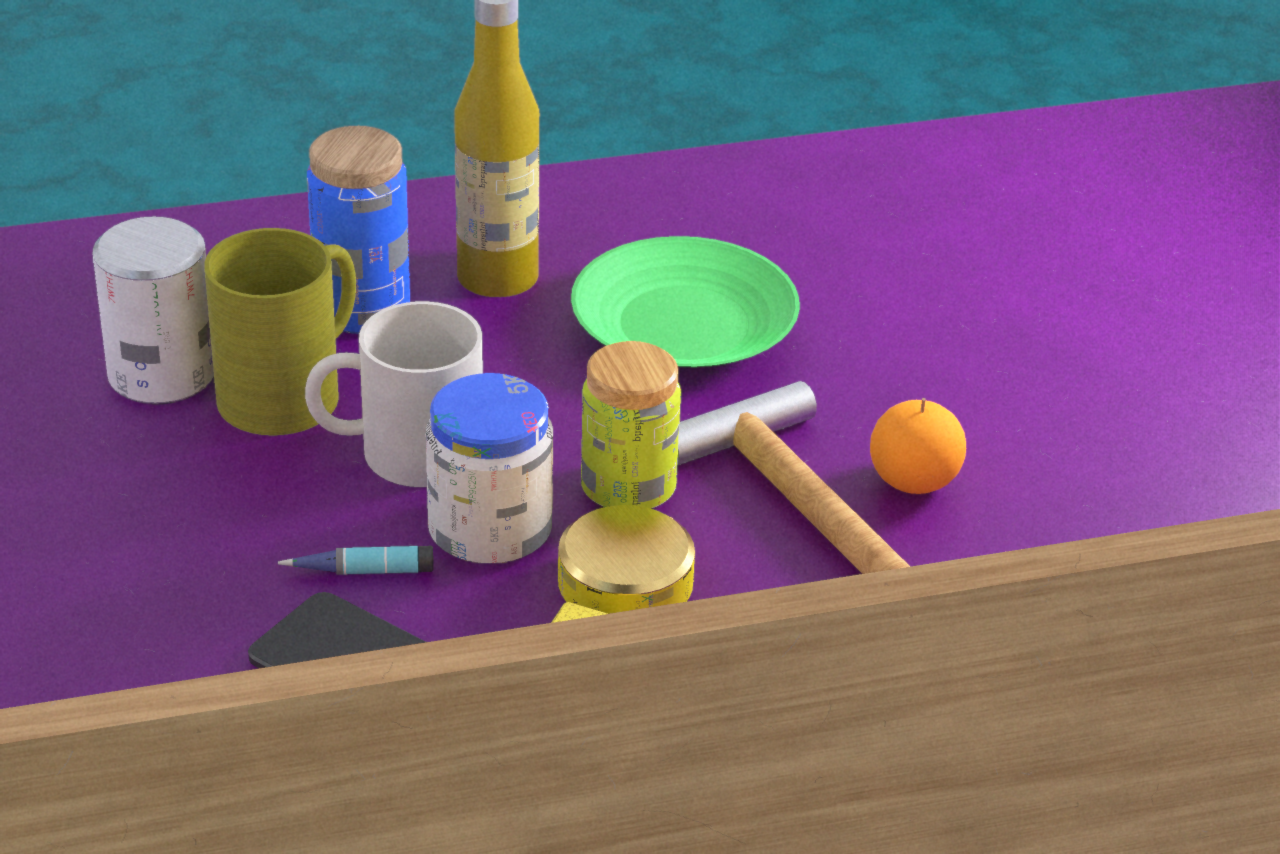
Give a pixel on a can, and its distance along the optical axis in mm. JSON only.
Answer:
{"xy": [625, 560], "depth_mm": 1559}

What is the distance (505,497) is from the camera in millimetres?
1568

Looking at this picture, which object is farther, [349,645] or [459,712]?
[349,645]

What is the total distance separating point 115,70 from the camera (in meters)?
3.959

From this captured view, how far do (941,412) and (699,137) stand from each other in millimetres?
2240

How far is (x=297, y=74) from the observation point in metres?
3.966

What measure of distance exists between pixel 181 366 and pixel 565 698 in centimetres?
72.5

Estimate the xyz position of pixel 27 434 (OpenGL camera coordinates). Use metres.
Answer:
(-0.412, -0.005, -1.698)

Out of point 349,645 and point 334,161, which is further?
point 334,161

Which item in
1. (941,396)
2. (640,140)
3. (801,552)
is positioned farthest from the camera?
(640,140)

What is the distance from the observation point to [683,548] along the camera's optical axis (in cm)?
157.0

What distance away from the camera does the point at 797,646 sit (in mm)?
1079

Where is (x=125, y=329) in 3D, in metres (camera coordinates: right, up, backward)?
(-0.344, 0.065, -1.689)

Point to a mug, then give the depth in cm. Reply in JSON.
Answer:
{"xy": [397, 389], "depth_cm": 162.0}

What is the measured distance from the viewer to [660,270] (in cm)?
185.9

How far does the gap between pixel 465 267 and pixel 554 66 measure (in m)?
2.217

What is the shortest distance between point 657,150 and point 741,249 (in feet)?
6.490

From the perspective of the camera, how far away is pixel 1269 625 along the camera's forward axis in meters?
1.151

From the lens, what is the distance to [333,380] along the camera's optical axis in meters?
1.717
